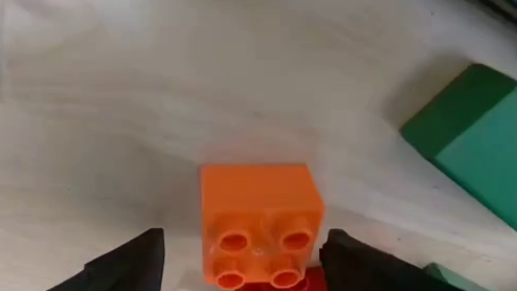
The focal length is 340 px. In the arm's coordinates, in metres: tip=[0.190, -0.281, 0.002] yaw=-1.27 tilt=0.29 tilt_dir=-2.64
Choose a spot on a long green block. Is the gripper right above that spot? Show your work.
Long green block: at (477, 132)
Spot straight below the gripper: (246, 241)
Offset right in the picture ≈ 0.054 m
Offset up in the picture ≈ 0.041 m
Picture right, in the arm's axes = (cos(yaw), sin(yaw)) = (cos(-1.27), sin(-1.27)) = (0.296, -0.955)
Picture up, in the arm's axes = (-sin(yaw), cos(yaw)) = (0.955, 0.296)
Move = offset right × picture right + offset up × picture up = 0.054 × (0.296, -0.955) + 0.041 × (0.955, 0.296) = (0.055, -0.039) m
Goal = tip + move = (0.190, -0.281) + (0.055, -0.039) = (0.245, -0.320) m
Length of the move = √(0.055² + (-0.039)²) = 0.067 m
Lined up (within 0.02 m)? 0.067 ≥ 0.02, so no
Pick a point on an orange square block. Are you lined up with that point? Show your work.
Orange square block: at (263, 208)
Spot straight below the gripper: (246, 241)
Offset right in the picture ≈ 0.001 m
Offset up in the picture ≈ 0.024 m
Picture right, in the arm's axes = (cos(yaw), sin(yaw)) = (cos(-1.27), sin(-1.27)) = (0.296, -0.955)
Picture up, in the arm's axes = (-sin(yaw), cos(yaw)) = (0.955, 0.296)
Move = offset right × picture right + offset up × picture up = 0.001 × (0.296, -0.955) + 0.024 × (0.955, 0.296) = (0.023, 0.006) m
Goal = tip + move = (0.190, -0.281) + (0.023, 0.006) = (0.213, -0.275) m
Length of the move = √(0.023² + 0.006²) = 0.024 m
Lined up (within 0.02 m)? 0.024 ≥ 0.02, so no
